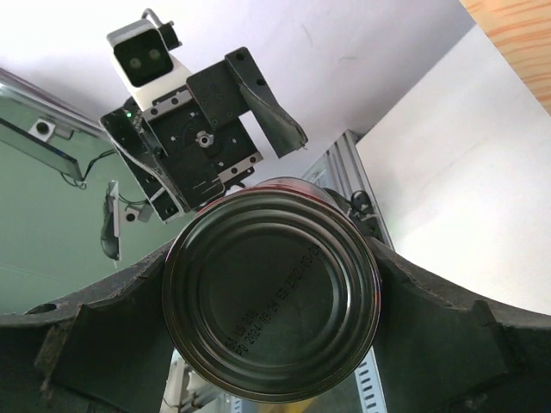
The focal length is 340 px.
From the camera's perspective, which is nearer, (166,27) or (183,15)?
(166,27)

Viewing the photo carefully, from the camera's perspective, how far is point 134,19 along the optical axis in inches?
22.28

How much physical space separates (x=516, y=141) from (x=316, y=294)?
1.487 ft

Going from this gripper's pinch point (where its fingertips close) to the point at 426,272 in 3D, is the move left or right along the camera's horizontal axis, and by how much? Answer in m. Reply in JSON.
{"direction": "right", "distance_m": 0.047}

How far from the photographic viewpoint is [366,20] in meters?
0.619

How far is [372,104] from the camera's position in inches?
29.42

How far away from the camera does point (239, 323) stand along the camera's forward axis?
0.369 feet

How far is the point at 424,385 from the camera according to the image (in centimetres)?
8.3

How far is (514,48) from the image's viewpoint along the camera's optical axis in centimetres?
20.7

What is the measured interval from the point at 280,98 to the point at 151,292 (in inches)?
26.93

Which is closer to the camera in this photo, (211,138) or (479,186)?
(211,138)

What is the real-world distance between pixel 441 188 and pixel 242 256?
472 mm

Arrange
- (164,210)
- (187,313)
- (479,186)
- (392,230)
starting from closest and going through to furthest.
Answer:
(187,313), (164,210), (479,186), (392,230)

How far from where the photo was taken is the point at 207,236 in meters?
0.109

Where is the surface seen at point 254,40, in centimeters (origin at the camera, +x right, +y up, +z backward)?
(-4.5, 31.7, -63.6)

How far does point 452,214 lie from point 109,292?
1.583 ft

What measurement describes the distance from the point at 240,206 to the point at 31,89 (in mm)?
749

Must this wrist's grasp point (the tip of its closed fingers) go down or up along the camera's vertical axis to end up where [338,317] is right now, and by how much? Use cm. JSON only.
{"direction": "down", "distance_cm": 2.0}

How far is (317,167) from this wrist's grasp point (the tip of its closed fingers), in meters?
0.709

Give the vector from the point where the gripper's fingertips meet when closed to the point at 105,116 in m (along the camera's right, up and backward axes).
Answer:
(-0.136, 0.088, -0.117)

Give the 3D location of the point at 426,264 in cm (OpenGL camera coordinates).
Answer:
(21.1, -8.3, -47.5)

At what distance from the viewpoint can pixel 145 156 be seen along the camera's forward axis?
25.8 centimetres

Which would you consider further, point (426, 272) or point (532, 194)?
point (532, 194)

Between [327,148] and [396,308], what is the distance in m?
0.757

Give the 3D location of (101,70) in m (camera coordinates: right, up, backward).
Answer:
(-0.336, 0.258, -0.631)

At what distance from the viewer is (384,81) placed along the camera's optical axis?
707 mm

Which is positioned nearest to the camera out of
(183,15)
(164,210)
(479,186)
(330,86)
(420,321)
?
(420,321)
